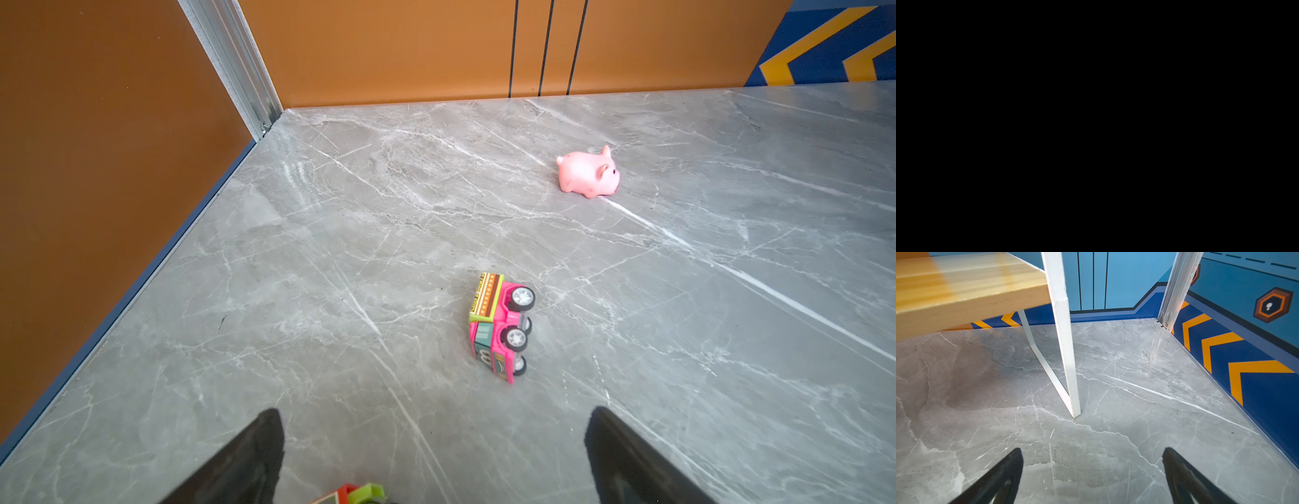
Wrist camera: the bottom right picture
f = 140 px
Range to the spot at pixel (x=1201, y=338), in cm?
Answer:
34.8
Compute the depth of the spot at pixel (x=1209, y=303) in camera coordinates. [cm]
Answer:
32.2
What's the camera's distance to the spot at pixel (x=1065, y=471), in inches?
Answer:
6.4
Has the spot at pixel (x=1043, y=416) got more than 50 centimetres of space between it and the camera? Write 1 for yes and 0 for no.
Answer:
0
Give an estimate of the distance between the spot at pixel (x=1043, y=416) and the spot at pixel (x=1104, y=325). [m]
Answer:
0.283
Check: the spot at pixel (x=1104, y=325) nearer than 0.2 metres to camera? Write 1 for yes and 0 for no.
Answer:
0
